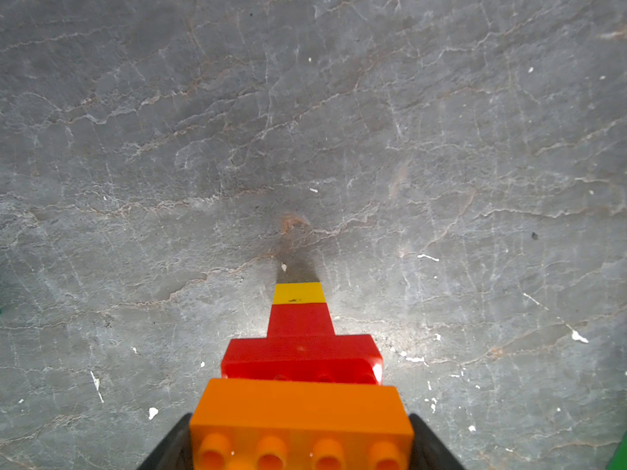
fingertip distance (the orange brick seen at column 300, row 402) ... 1.2 centimetres
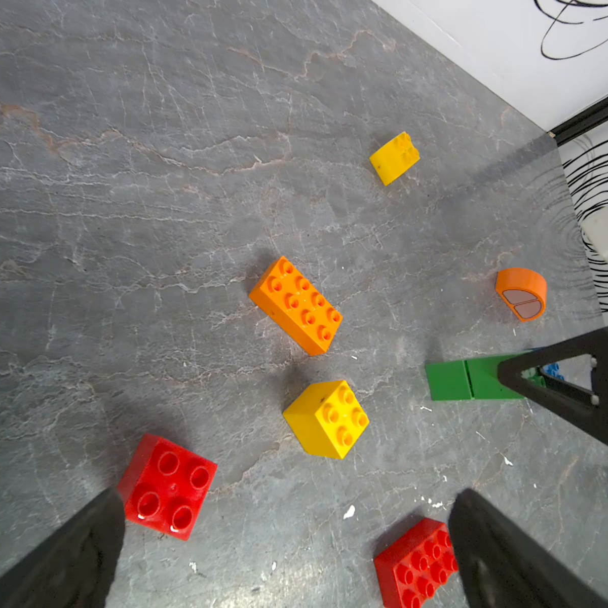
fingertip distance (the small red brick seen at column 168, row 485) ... 7.8 centimetres
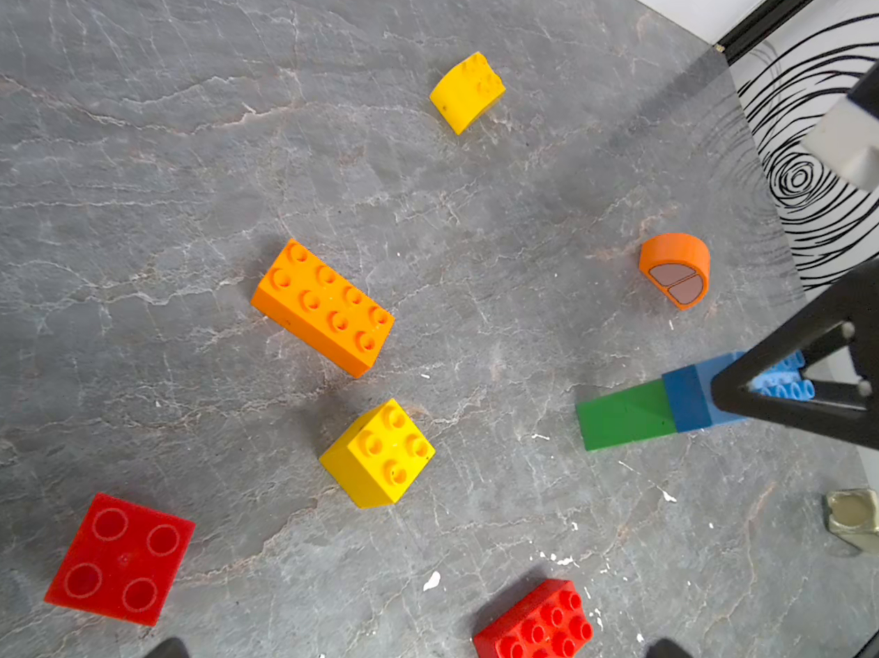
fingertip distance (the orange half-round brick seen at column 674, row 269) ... 40.9 centimetres
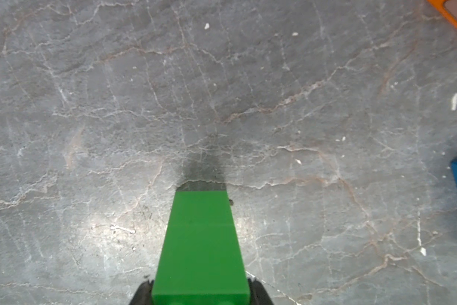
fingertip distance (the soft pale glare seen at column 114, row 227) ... 8.6 centimetres
